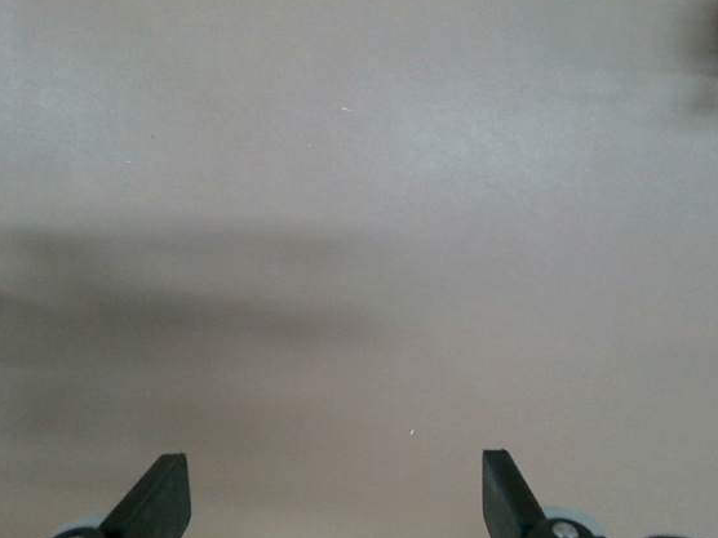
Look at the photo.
The spot at pixel (269, 391) sits 59.2 cm from the camera.
The scene depth at the spot at pixel (345, 195) is 54.7 cm.
The depth of the spot at pixel (331, 390) is 58.8 cm.
In the real scene, the spot at pixel (345, 195) and the spot at pixel (269, 391) are separated by 24.7 cm, point to point.
